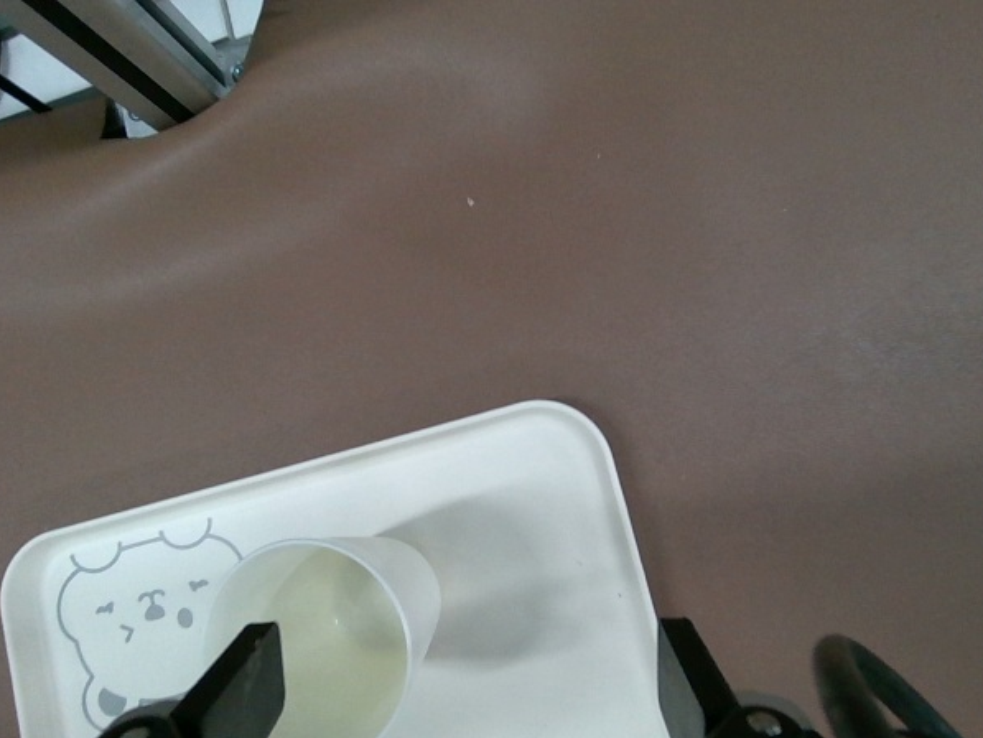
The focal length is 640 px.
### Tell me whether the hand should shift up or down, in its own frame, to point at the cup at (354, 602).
down

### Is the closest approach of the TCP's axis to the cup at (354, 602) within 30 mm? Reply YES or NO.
NO

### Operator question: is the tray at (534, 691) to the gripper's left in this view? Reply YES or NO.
NO

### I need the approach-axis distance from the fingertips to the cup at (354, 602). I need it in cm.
12.6 cm

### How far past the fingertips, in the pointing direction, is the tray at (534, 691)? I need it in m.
0.113 m

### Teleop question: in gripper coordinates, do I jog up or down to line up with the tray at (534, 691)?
down

